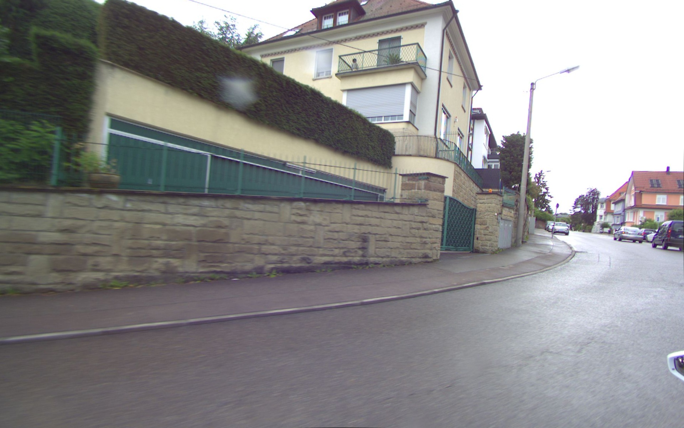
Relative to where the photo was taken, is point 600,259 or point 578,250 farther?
point 578,250

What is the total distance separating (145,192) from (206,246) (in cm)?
159

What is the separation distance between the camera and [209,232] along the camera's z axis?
7.55 m

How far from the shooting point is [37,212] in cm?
628

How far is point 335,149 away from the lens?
47.0ft

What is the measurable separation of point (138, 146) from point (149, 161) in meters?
0.42

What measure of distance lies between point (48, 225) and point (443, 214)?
11977 mm

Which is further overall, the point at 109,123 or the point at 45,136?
the point at 109,123

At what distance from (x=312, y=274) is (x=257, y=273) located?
49.8 inches

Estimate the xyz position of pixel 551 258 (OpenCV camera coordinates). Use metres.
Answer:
(8.03, 1.55, 13.62)

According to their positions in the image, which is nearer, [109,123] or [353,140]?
[109,123]

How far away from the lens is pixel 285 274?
26.7ft

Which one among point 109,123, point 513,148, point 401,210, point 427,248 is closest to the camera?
point 109,123

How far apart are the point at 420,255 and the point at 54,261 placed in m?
9.16

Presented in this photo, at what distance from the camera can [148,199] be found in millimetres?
7017

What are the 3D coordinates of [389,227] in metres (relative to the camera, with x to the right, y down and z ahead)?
(1.32, 0.31, 10.35)

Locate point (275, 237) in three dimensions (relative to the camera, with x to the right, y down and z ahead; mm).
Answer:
(-1633, 467, 8326)

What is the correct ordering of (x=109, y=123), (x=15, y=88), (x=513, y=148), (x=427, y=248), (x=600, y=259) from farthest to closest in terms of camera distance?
(x=513, y=148) > (x=600, y=259) > (x=427, y=248) > (x=109, y=123) > (x=15, y=88)

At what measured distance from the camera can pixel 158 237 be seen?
23.3 feet

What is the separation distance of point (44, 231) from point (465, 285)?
8594 millimetres

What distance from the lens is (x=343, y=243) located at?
936 centimetres

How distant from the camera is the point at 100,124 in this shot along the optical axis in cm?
761

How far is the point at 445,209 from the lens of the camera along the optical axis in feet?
46.0
